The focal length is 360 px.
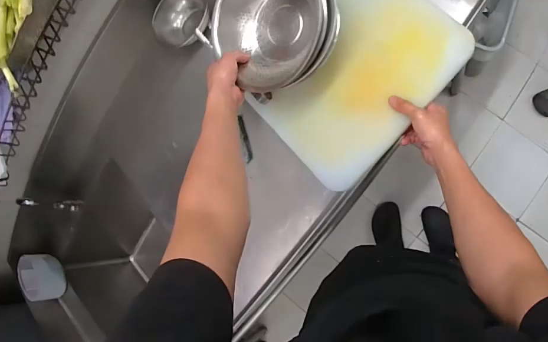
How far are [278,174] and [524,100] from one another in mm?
1112

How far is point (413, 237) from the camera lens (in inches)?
54.69

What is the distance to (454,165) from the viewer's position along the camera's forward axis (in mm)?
501

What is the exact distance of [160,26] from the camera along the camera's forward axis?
2.782ft

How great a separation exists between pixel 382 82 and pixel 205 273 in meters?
0.460

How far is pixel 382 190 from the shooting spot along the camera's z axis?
1.454 meters

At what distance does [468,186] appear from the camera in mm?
467

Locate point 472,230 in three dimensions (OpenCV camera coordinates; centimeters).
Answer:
(25.5, 8.8, 42.6)

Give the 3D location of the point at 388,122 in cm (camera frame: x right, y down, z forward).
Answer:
(19.8, -8.2, 60.5)

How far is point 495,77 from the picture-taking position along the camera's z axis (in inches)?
48.31

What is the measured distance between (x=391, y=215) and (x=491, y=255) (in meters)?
1.079

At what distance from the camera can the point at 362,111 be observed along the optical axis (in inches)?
24.80

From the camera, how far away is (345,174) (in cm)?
64.8

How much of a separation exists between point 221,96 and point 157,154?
35.7 centimetres

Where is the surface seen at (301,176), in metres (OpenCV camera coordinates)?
(0.055, 0.010, 0.728)

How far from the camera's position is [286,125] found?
0.704 metres
